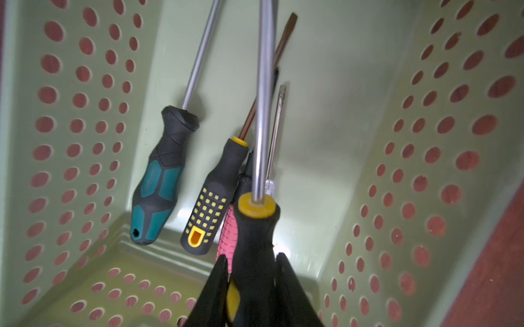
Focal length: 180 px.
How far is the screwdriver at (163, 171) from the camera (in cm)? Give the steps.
Real size ≈ 15.9 cm
Edge pixels: (139, 244), (207, 44)
Size in the image = √((207 − 139)² + (244 − 44)²) = 211 px
Depth = focal length × real size ÷ size in the image = 180 × 15.9 ÷ 211 = 13.6 cm
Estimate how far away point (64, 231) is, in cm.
12.5
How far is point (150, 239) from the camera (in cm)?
14.8
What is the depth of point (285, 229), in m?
0.163
